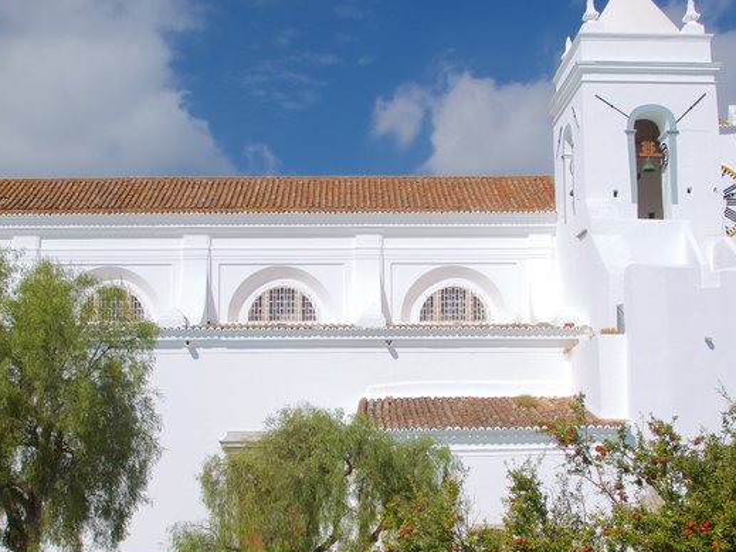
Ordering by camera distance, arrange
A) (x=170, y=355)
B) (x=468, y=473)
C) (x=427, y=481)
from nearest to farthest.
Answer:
(x=427, y=481), (x=468, y=473), (x=170, y=355)

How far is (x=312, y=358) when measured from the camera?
67.3ft

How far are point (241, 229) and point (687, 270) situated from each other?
1008cm

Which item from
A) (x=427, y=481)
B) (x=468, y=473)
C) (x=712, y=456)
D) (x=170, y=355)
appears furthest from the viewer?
(x=170, y=355)

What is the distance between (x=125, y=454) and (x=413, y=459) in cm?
419

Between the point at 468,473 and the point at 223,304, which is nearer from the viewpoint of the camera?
the point at 468,473

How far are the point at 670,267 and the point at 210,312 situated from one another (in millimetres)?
10241

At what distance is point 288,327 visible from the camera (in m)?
20.6

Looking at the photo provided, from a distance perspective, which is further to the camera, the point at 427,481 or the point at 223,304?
the point at 223,304

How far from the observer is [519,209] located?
22621 millimetres

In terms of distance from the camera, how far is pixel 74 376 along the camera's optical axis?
13151mm

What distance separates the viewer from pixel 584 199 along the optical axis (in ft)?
67.1

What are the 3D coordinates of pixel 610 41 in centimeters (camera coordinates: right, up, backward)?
(532, 513, -2089)

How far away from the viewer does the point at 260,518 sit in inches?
481

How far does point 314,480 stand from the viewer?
12.5 meters

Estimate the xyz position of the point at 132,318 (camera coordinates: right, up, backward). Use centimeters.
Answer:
(-394, -71, -1556)

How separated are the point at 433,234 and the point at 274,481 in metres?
11.2

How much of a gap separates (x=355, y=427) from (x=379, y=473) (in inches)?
28.2

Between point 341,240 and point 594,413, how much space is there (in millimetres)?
7433

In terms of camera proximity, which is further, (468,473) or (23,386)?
(468,473)

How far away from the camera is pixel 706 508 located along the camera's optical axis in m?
9.75

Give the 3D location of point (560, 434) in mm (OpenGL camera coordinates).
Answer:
(2190, -1808, -10601)

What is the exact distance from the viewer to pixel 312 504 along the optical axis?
490 inches
